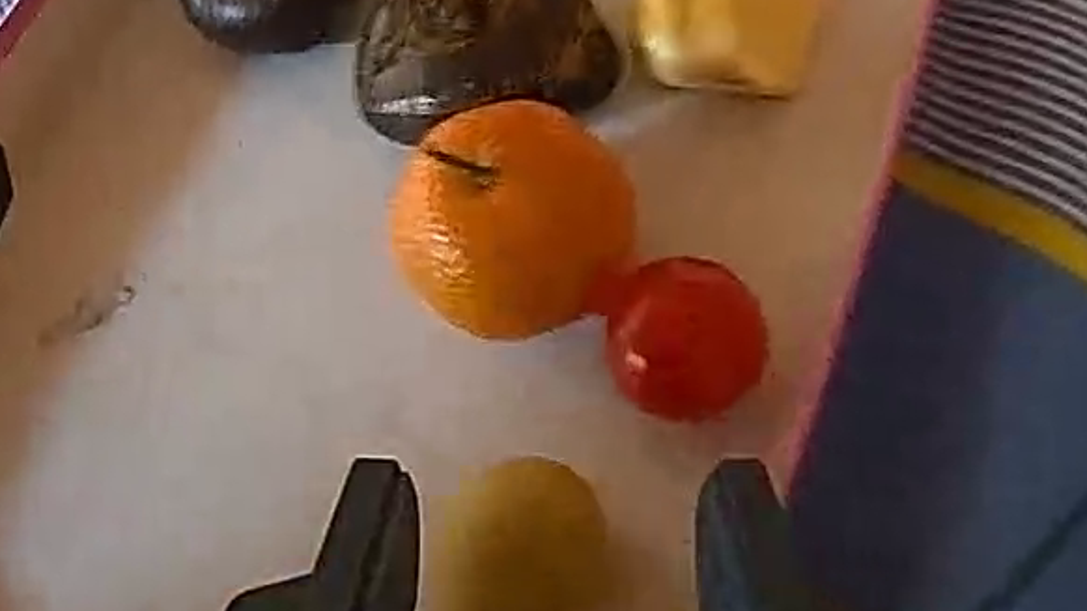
<question>If you read the image row by row starting at the bottom edge, which of the small yellow fruit at (523,542) or the red fruit at (684,341) comes up first?</question>
<answer>the small yellow fruit</answer>
<question>Picture a shutter sliding down over the image from the top. Which gets covered first: the red fruit at (684,341) or the small yellow fruit at (523,542)?</question>
<answer>the red fruit</answer>
